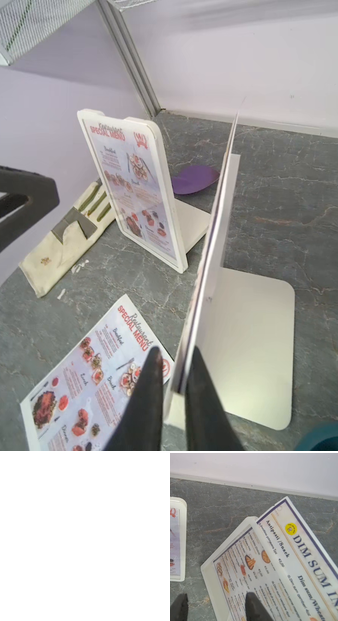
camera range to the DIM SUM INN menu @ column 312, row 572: 6.7 inches
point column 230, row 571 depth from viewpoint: 10.0 inches
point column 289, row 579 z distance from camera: 7.3 inches
